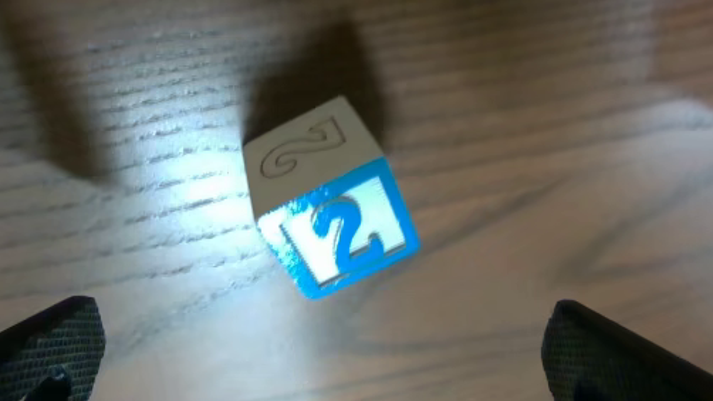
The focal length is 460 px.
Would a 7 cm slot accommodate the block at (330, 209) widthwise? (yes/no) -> Yes
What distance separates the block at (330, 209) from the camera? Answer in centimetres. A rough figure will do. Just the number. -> 9
